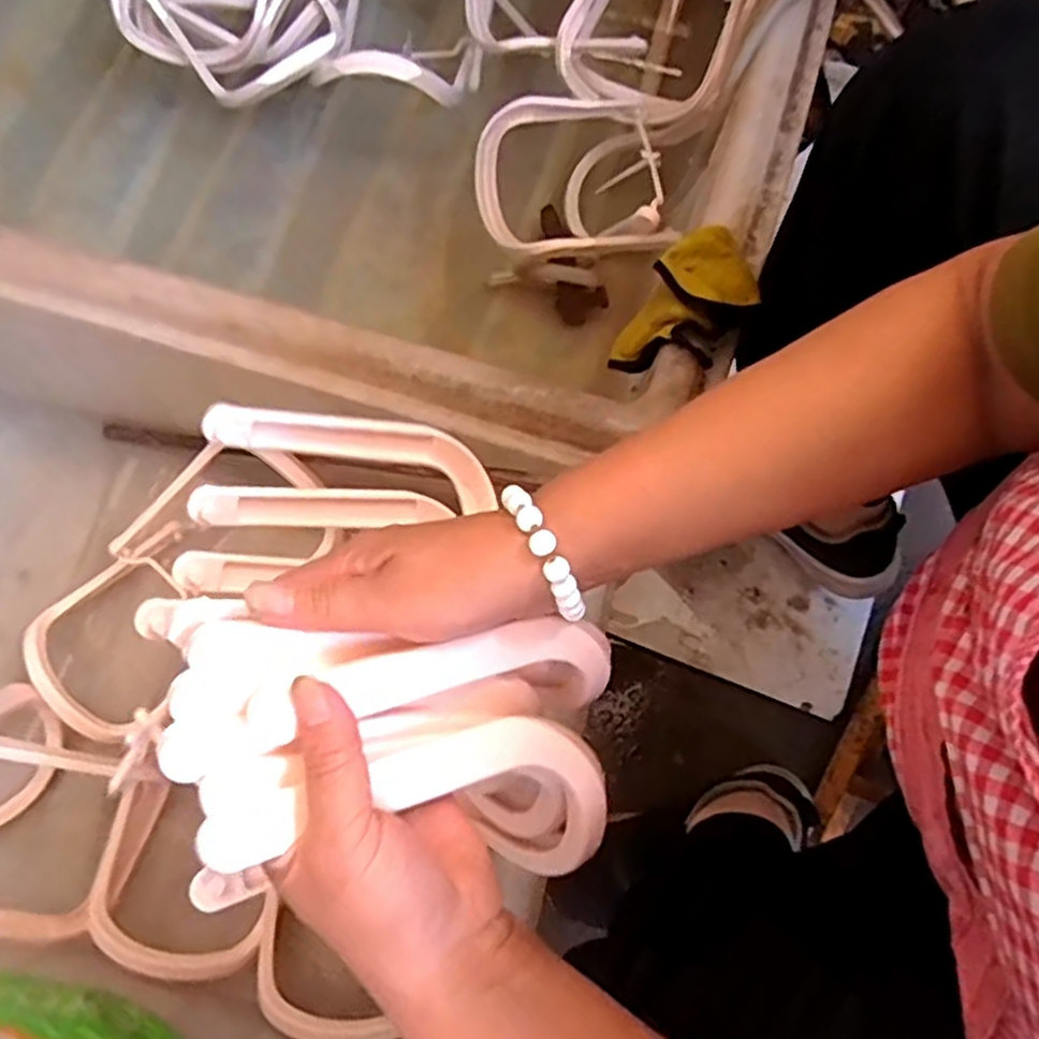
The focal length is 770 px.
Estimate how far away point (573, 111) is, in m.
0.751
